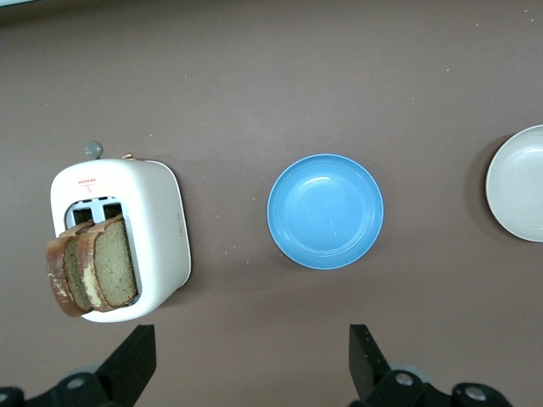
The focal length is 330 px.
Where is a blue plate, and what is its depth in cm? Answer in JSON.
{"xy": [324, 211], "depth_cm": 58.1}
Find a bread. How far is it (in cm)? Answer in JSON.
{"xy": [94, 271], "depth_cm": 37.5}
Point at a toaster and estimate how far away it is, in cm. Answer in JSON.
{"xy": [153, 220], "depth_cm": 45.5}
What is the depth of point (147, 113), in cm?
58.2
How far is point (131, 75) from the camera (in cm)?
57.7
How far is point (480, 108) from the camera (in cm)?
56.6
